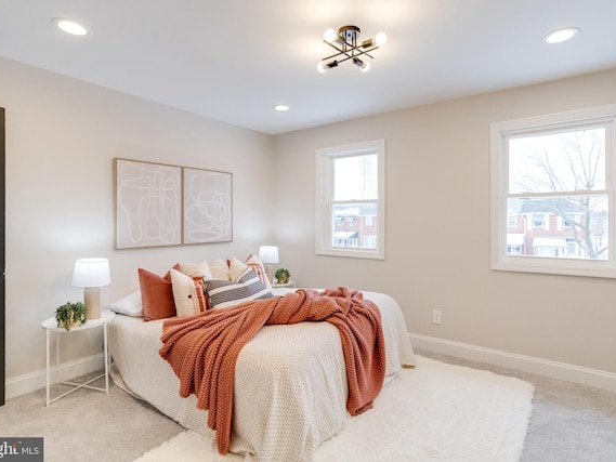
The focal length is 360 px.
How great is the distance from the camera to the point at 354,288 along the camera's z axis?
417cm

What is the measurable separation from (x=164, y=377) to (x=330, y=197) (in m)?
2.79

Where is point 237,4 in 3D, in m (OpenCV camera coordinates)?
(-0.39, -1.26, 2.01)

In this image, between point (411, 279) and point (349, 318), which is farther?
point (411, 279)

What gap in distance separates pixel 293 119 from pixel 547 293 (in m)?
3.07

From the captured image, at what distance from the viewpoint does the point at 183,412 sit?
230 cm

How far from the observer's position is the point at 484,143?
3.29 metres

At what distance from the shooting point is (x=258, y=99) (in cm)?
347

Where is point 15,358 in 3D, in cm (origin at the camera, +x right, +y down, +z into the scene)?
(-219, 96, 274)

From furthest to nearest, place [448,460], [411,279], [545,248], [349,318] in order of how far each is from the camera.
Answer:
[411,279], [545,248], [349,318], [448,460]

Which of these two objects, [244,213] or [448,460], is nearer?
[448,460]

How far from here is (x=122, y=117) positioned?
10.9 feet

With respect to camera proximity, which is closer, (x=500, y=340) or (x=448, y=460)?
(x=448, y=460)

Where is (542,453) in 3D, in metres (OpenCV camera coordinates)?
(1.32, 1.25, 2.00)

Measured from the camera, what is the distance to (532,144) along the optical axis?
3.17 meters

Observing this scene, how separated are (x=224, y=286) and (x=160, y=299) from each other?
1.66ft

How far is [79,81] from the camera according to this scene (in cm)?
305

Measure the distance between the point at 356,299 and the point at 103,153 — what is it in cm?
254

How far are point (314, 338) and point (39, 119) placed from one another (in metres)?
2.69

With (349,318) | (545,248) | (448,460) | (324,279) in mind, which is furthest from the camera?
(324,279)

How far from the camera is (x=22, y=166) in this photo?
2745 mm

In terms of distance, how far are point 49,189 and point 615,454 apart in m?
4.18

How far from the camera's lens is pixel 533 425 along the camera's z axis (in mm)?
2272
